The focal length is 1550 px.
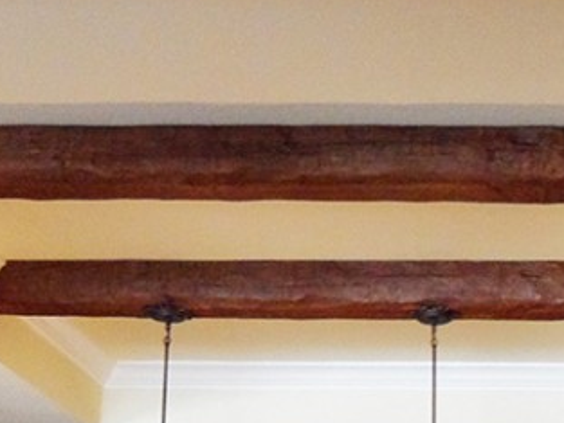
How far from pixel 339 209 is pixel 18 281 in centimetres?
118

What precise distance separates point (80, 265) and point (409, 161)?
65.6 inches

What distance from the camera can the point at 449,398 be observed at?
6202mm

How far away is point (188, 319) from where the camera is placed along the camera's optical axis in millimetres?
5246

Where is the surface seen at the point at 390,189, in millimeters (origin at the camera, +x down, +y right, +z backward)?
(-55, 273, -3944)

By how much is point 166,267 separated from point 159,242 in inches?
6.8

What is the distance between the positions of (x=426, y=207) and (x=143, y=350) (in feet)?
6.24

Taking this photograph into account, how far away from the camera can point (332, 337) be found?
19.3 ft

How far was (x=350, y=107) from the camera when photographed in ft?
12.6

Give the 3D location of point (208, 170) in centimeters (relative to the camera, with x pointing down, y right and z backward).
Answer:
(-11, -19, -394)

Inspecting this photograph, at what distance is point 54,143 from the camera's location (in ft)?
13.2

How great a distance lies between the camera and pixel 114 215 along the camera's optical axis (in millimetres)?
4776

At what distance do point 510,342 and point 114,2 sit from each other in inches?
117

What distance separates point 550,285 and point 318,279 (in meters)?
0.75

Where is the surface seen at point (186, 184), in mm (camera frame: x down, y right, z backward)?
(-70, -247, -3993)

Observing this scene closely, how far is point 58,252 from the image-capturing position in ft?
16.9

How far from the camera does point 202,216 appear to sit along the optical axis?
4.78 meters

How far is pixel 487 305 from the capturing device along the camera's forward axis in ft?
16.5
